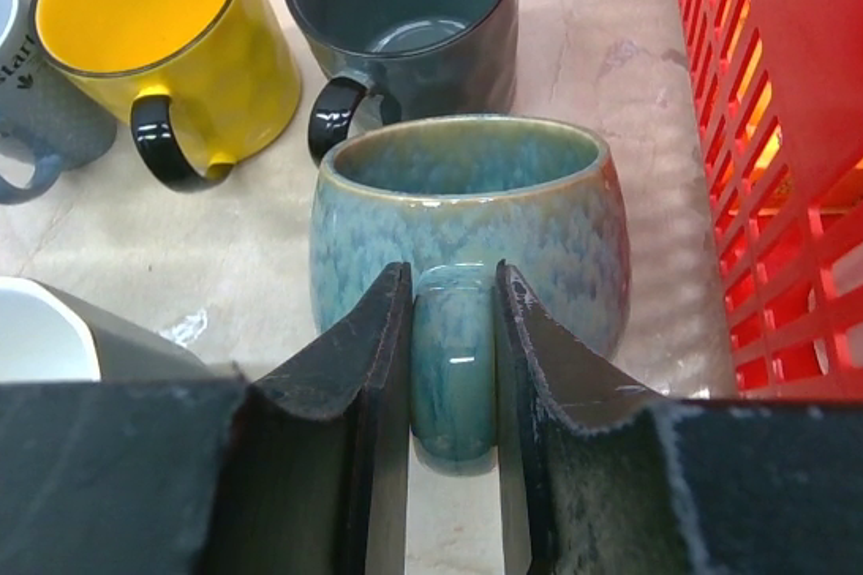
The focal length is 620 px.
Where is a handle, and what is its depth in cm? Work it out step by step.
Position in the image: (154, 136)
Opposite edges: (133, 105), (210, 187)
Size in the image = sqrt((210 - 133)^2 + (187 - 105)^2) = 112 px
True size: about 4.2 cm
Distance from the camera = focal length * true size / size in the image = 620 * 4.2 / 112 = 23.2 cm
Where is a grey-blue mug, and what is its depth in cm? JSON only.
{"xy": [7, 100], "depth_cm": 25.1}
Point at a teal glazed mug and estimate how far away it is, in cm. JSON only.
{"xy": [476, 207], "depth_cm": 15.4}
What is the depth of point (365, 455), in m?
0.06
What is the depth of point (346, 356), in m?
0.09
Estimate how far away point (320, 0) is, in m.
0.25
